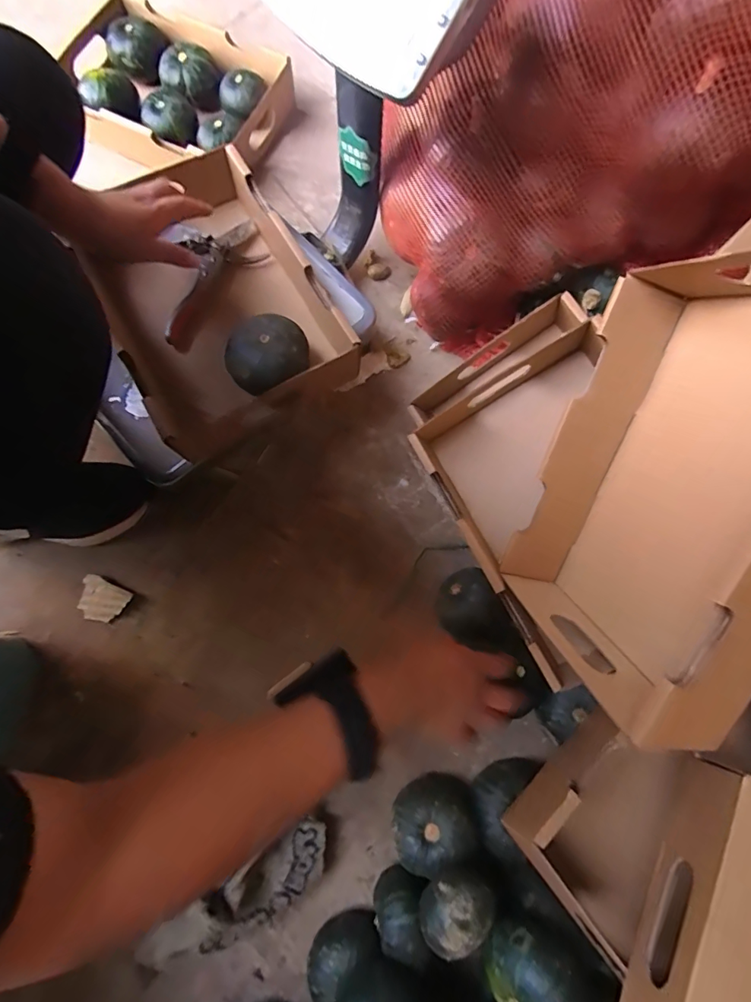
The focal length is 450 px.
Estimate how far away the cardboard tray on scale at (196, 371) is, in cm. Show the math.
Edges: (158, 170), (289, 399)
Physical span ~ 30.0 cm
Span in the image = sqrt((289 - 158)**2 + (399 - 170)**2) = 264 px
Depth = focal length * physical span / span in the image = 450 * 30.0 / 264 = 51.1 cm
